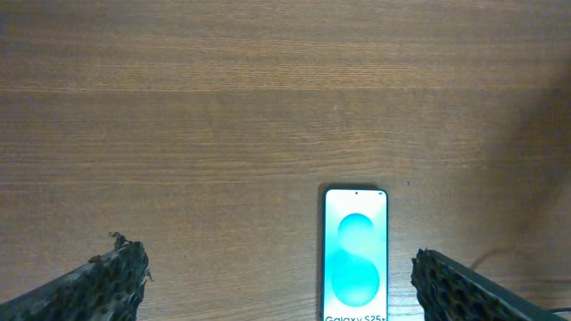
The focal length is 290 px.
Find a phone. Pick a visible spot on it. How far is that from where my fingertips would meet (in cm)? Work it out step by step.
Where the fingertips would meet: at (283, 263), depth ~ 9.5 cm
Phone: at (355, 206), depth ~ 33.1 cm
Ahead = object depth - fingertip depth = 33.1 - 9.5 = 23.6 cm
Right of the fingertips ~ 8.0 cm
Down from the fingertips ~ 1.8 cm
Total distance = sqrt(ahead**2 + right**2 + down**2) = sqrt(23.6**2 + 8.0**2 + 1.8**2) = 25.0 cm
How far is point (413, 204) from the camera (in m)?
0.35
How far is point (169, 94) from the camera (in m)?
0.33
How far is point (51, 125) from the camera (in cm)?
30.7
